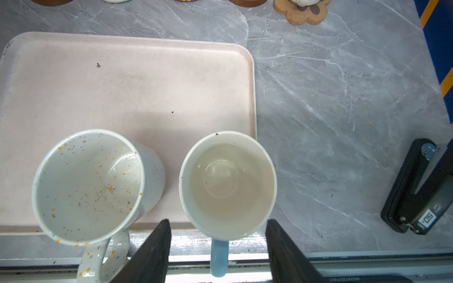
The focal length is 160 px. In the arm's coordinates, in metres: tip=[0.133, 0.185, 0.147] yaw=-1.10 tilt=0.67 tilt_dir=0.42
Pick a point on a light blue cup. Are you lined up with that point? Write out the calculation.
Light blue cup: pixel (228, 183)
Going straight down, the gripper lands at: (215, 195)
Gap right in the picture ≈ 0.018 m
Gap up in the picture ≈ 0.015 m
Picture right, in the arm's axes = (cos(yaw), sin(yaw)) = (cos(-1.10), sin(-1.10)) = (0.454, -0.891)
Picture up, in the arm's axes = (-sin(yaw), cos(yaw)) = (0.891, 0.454)
Move = gap right × picture right + gap up × picture up = 0.018 × (0.454, -0.891) + 0.015 × (0.891, 0.454) = (0.022, -0.009) m
Goal = tip + move = (0.133, 0.185) + (0.022, -0.009) = (0.155, 0.176) m
Distance to move = √(0.022² + (-0.009)²) = 0.024 m
Lined up (within 0.02 m)? 0.024 ≥ 0.02, so no
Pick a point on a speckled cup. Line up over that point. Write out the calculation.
Speckled cup: pixel (88, 186)
Going straight down, the gripper lands at: (215, 195)
Gap right in the picture ≈ -0.149 m
Gap up in the picture ≈ 0.015 m
Picture right, in the arm's axes = (cos(yaw), sin(yaw)) = (cos(-1.10), sin(-1.10)) = (0.454, -0.891)
Picture up, in the arm's axes = (-sin(yaw), cos(yaw)) = (0.891, 0.454)
Move = gap right × picture right + gap up × picture up = -0.149 × (0.454, -0.891) + 0.015 × (0.891, 0.454) = (-0.054, 0.140) m
Goal = tip + move = (0.133, 0.185) + (-0.054, 0.140) = (0.079, 0.325) m
Distance to move = √((-0.054)² + 0.140²) = 0.150 m
Lined up before the move (within 0.02 m)? 0.150 ≥ 0.02, so no
